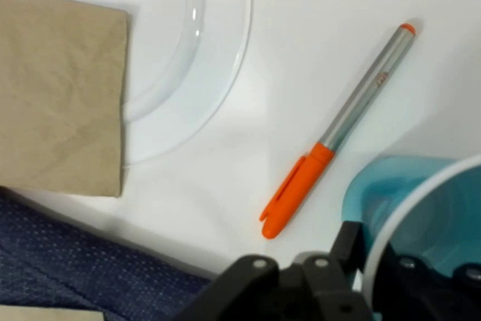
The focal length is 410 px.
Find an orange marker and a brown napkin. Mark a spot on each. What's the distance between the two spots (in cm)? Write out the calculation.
Orange marker: pixel (302, 178), depth ~ 23.0 cm
Brown napkin: pixel (24, 57), depth ~ 22.1 cm
Difference in the image plane ~ 16.5 cm
Depth difference = 23.0 - 22.1 = 0.9 cm
Distance = sqrt(difference in the image plane**2 + depth difference**2) = sqrt(16.5**2 + 0.9**2) = 16.5 cm
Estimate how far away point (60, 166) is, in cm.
23.6
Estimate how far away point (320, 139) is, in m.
0.231
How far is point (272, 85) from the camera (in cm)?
22.6
